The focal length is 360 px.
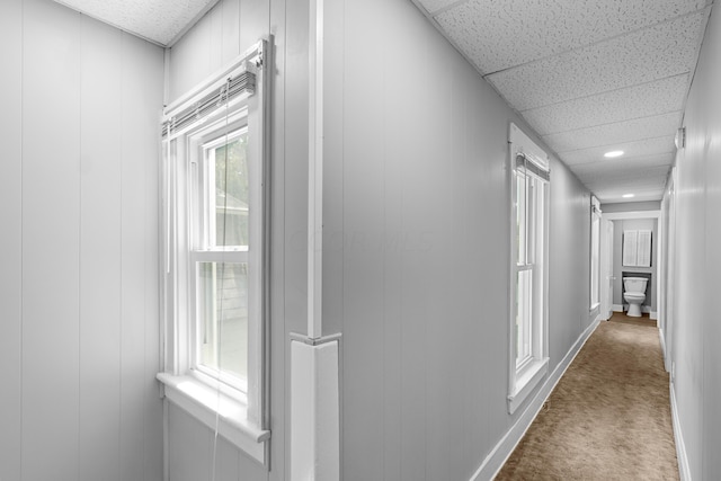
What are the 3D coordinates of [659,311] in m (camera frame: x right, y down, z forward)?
(4.99, 1.18, 5.96)

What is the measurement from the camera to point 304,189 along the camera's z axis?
43.4 inches

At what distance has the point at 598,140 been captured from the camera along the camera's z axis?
10.5ft

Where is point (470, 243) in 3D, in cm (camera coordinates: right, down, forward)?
(59, 2, 191)

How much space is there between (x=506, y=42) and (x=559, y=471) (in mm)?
2547

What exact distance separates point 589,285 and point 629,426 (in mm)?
3238

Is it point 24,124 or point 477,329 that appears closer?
point 24,124

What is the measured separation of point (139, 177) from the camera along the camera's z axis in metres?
1.74

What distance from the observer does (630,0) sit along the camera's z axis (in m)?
1.42

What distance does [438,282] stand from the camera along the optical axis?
1.64m

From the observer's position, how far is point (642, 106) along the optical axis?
2451mm

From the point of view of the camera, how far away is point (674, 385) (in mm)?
3133

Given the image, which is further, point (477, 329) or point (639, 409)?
point (639, 409)

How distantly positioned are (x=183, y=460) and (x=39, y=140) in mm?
1521

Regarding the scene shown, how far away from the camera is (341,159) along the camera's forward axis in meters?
1.14

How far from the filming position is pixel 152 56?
179 centimetres

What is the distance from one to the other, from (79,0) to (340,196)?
1.41 metres

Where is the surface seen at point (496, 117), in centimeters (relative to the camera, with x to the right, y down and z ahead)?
(85, -77, 223)

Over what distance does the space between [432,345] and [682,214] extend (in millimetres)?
2340

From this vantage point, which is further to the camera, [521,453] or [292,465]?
[521,453]

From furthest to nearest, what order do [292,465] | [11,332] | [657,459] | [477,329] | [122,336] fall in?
[657,459] → [477,329] → [122,336] → [11,332] → [292,465]

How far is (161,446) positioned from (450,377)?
1478 millimetres

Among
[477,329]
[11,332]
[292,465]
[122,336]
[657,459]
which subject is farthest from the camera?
[657,459]
